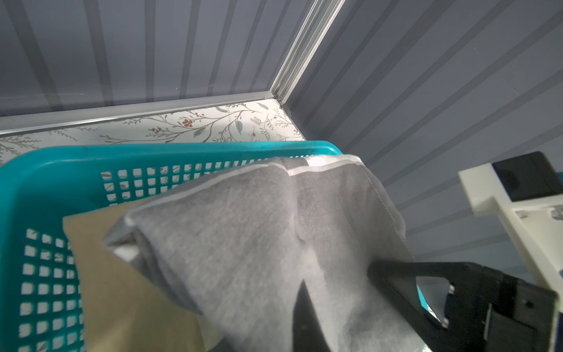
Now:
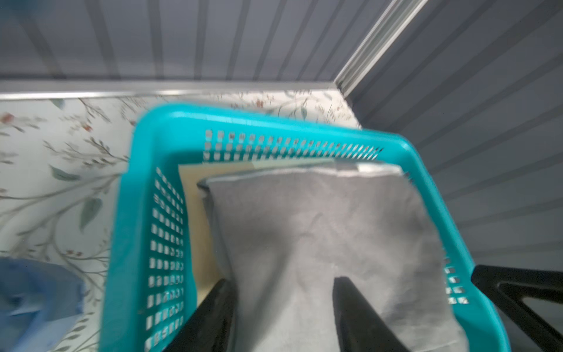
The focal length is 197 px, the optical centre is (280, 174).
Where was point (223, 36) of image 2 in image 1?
[130, 57]
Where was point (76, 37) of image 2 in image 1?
out of view
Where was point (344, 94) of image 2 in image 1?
[281, 102]
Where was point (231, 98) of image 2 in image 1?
[153, 121]
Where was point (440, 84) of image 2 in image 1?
[359, 87]
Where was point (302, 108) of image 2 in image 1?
[236, 121]
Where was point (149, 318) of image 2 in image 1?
out of view
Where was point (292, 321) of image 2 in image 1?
out of view
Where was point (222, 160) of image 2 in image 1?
[134, 197]
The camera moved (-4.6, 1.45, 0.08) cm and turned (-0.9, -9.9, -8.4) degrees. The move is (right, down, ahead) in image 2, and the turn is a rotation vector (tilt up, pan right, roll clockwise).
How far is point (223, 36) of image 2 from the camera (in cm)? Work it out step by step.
In image 1: (130, 57)
Lens distortion: small, but non-square pixels can throw off triangulation
Depth by eye ≈ 29.5 cm
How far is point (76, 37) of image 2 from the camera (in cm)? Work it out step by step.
In image 1: out of view, so can't triangulate
Depth by eye ≈ 22.3 cm
